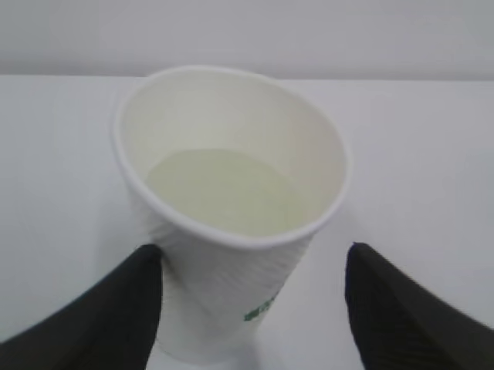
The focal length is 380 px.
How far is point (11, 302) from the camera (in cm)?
18.1
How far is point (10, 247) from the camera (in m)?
0.20
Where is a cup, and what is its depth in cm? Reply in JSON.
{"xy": [224, 279], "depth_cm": 10.8}
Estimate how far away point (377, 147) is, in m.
0.33
